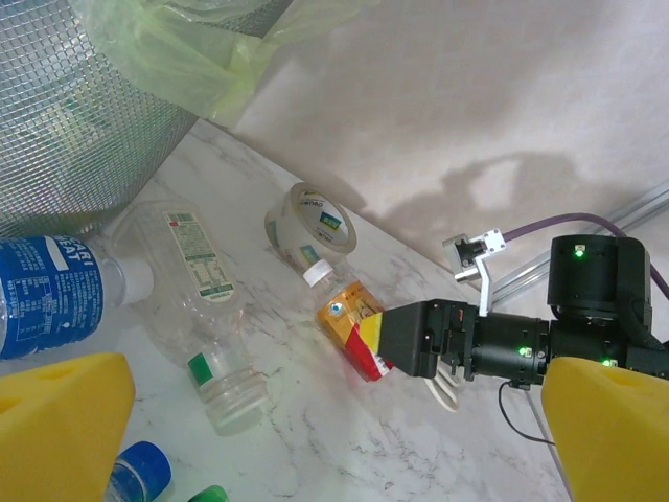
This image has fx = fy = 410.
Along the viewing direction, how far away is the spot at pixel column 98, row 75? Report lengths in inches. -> Roughly 6.8 inches from the viewpoint.
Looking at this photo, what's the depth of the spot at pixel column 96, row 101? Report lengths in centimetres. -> 18.7 centimetres, roughly.
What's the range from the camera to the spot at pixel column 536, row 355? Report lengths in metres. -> Maybe 0.312 metres.
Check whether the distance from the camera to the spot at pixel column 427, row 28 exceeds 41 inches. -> no
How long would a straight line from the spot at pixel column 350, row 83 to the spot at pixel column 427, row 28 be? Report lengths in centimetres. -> 10.5 centimetres
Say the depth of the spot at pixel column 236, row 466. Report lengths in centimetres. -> 28.3 centimetres or so.
